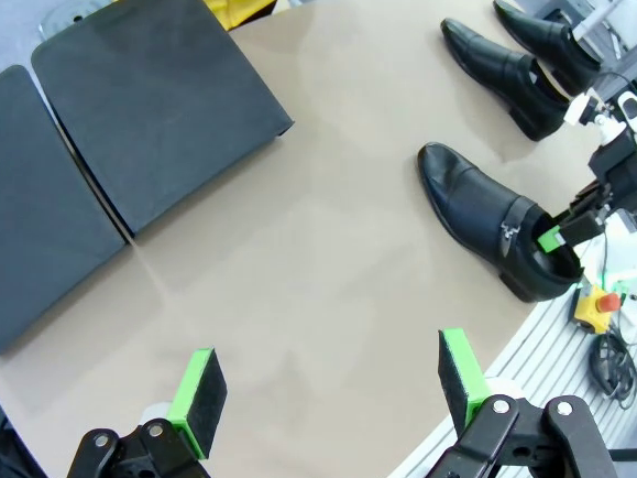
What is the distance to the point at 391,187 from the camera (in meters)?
0.516

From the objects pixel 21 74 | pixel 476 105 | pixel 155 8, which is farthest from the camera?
pixel 476 105

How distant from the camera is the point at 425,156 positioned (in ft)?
1.690

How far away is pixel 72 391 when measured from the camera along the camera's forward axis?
1.167ft

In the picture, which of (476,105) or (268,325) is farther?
(476,105)

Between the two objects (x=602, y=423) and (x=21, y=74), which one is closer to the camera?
(x=21, y=74)

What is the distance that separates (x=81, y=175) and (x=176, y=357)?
21.2cm

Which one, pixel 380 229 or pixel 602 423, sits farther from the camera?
pixel 602 423

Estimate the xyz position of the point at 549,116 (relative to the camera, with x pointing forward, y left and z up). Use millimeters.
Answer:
(551, -373, 198)

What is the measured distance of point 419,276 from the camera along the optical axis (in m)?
0.488

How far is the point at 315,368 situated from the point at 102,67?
404 mm

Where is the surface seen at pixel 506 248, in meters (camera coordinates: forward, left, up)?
(0.458, -0.232, -0.012)

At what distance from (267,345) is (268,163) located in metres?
0.218

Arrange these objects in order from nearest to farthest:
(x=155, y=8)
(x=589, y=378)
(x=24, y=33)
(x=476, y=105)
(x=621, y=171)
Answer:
(x=621, y=171)
(x=155, y=8)
(x=476, y=105)
(x=589, y=378)
(x=24, y=33)

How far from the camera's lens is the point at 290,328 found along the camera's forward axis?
0.435 m

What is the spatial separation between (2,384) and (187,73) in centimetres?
41.6

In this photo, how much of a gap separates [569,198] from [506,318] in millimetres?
269

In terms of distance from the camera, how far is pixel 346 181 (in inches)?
19.80

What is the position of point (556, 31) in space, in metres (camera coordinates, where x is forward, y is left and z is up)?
(0.621, -0.471, 0.413)

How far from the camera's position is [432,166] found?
0.510m

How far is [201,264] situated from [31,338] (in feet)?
0.733

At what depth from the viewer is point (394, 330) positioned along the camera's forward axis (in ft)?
1.511

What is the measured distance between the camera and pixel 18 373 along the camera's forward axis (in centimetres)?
34.2
